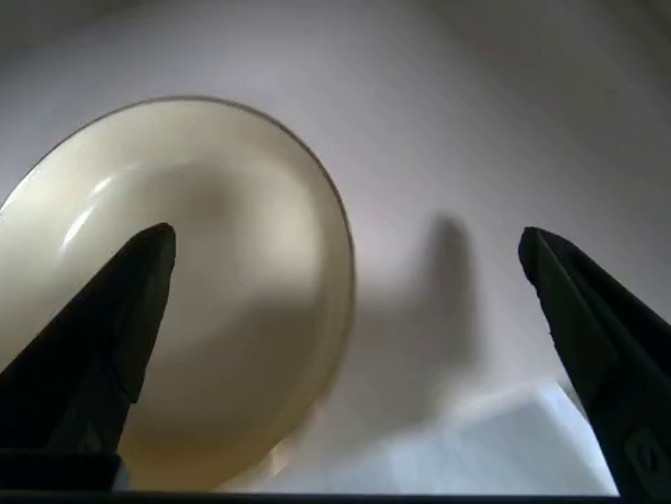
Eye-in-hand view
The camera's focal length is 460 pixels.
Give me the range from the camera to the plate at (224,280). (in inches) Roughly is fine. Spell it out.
Seven inches.
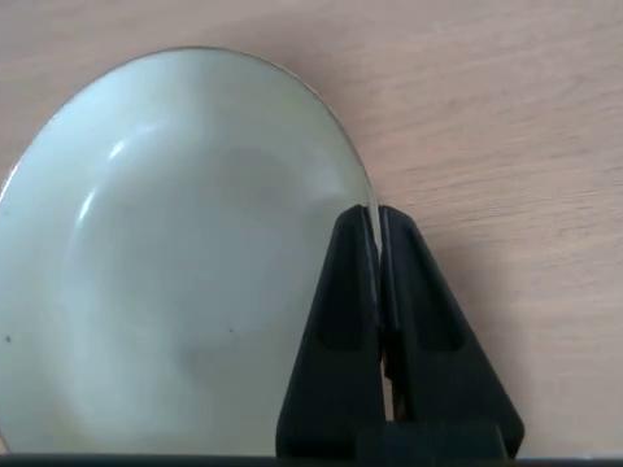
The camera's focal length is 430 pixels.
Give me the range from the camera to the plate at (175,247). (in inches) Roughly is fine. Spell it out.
Six inches.
